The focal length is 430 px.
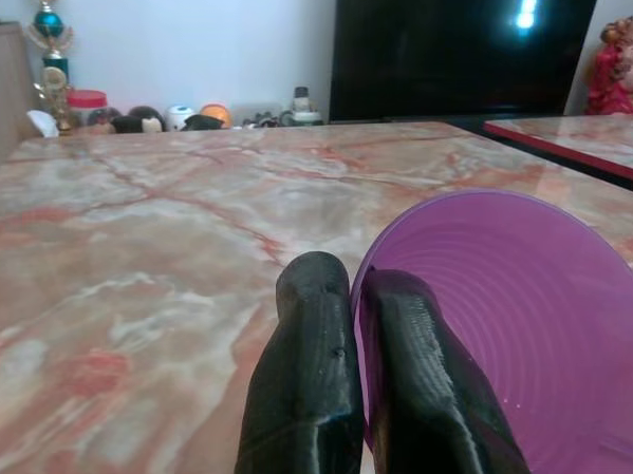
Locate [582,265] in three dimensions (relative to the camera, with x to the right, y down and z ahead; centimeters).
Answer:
(7.2, 0.8, 11.5)

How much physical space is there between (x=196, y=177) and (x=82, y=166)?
180 mm

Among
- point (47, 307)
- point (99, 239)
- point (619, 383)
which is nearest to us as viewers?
point (619, 383)

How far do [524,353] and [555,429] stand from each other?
2.2cm

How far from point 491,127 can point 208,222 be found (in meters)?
0.81

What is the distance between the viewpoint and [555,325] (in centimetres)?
12.3

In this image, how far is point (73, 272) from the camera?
0.37 metres

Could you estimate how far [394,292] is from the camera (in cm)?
7.9

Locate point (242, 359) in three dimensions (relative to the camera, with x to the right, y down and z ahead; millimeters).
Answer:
(-50, 82, 286)

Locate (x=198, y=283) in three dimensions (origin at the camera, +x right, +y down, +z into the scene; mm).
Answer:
(-102, 40, 364)

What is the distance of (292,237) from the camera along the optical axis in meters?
0.45

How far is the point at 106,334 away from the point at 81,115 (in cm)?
98.5

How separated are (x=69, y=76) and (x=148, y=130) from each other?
0.28 meters

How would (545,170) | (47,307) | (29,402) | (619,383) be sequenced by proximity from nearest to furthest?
(619,383)
(29,402)
(47,307)
(545,170)

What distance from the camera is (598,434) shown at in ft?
0.36

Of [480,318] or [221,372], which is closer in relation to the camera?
[480,318]

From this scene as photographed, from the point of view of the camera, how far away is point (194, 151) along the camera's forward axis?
2.349 feet

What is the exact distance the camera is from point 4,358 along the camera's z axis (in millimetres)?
275

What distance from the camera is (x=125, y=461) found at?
21.7 centimetres

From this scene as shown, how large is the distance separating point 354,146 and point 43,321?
595mm

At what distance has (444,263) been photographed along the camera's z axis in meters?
0.13

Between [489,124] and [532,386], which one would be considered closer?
[532,386]

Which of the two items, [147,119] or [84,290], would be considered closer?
[84,290]
